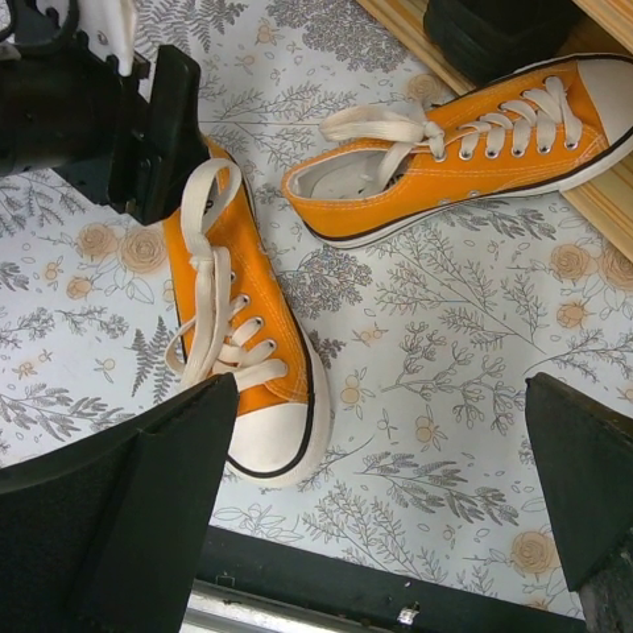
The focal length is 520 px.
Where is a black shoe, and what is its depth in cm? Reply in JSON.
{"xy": [489, 38], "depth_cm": 34.4}
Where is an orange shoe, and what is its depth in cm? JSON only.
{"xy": [537, 132], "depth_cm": 31.9}
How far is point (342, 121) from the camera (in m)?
0.325
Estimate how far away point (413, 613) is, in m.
0.349
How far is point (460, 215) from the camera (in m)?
0.385
